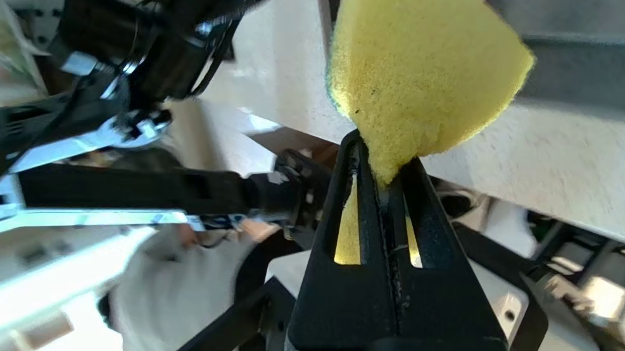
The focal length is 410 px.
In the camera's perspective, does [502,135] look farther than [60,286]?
No

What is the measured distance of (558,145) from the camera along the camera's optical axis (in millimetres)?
330

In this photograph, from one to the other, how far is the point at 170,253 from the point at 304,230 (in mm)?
752

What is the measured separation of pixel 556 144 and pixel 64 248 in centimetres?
403.3

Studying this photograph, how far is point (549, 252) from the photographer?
948 mm

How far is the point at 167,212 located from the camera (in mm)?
556

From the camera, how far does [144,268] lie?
1.28 meters

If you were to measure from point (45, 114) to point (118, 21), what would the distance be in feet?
0.43

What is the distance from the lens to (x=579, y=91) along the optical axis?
1.114 ft

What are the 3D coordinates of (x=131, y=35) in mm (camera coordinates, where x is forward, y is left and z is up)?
(327, 143, 111)

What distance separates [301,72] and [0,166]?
384 mm

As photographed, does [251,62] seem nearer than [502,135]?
No

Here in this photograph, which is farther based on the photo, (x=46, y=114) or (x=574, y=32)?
(x=574, y=32)

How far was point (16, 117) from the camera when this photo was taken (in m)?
0.39

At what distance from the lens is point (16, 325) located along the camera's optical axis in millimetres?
3412

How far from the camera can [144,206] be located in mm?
532

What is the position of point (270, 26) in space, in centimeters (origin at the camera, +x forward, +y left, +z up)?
(64.4, 6.6, 23.6)

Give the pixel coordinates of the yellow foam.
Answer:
[424, 58]
